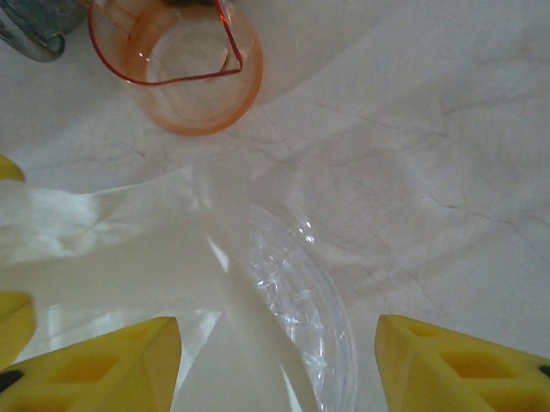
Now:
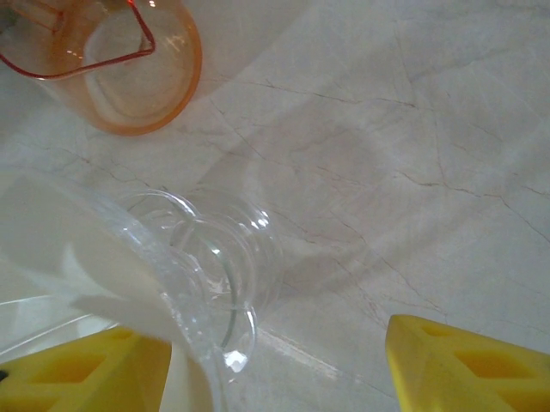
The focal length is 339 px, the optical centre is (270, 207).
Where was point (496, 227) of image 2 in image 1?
[506, 249]
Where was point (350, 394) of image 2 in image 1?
[363, 386]
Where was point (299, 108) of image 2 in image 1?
[343, 127]
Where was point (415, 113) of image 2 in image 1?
[445, 143]
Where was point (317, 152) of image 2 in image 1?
[355, 168]
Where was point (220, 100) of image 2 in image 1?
[272, 112]
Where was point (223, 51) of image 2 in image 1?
[279, 69]
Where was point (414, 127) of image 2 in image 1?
[443, 155]
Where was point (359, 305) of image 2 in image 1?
[379, 308]
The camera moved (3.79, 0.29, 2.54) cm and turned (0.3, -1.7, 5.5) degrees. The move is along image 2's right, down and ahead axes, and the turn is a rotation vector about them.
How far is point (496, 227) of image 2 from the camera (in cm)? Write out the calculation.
In image 1: (506, 249)
Lens distortion: small
With the camera's turn undone = (506, 249) rotated by (-0.3, 1.7, -5.5) degrees = (524, 228)
Parallax in x = 524 - 496 = 28 px
Pixels from centre = 524 - 270 = 254 px
Depth = (focal length · move right - pixels from centre · move ahead) / parallax = (339 · 3.79 - 254 · 2.54) / 28 = (1284.81 - 645.16) / 28 = 639.65 / 28 = 22.8 cm
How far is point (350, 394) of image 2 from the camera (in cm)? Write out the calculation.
In image 1: (363, 386)
Lens distortion: small
With the camera's turn undone = (363, 386) rotated by (-0.3, 1.7, -5.5) degrees = (391, 380)
Parallax in x = 391 - 350 = 41 px
Pixels from centre = 391 - 270 = 121 px
Depth = (focal length · move right - pixels from centre · move ahead) / parallax = (339 · 3.79 - 121 · 2.54) / 41 = (1284.81 - 307.34) / 41 = 977.47 / 41 = 23.8 cm
